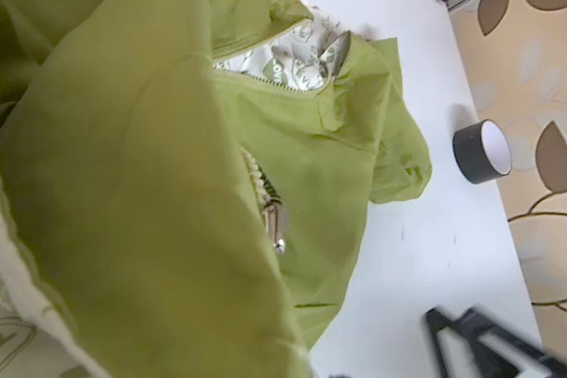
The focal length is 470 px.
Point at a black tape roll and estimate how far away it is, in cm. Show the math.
Pixel: (478, 143)
Edges: (457, 162), (507, 142)
Apparent size = √((507 - 457)² + (162 - 142)²) = 54 px
Physical size ≈ 8.5 cm
Distance from the camera = focal length · physical size / apparent size = 470 · 8.5 / 54 = 74.0 cm
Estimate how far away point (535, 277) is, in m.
0.824
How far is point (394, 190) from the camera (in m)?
0.559
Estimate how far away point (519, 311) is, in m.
0.729
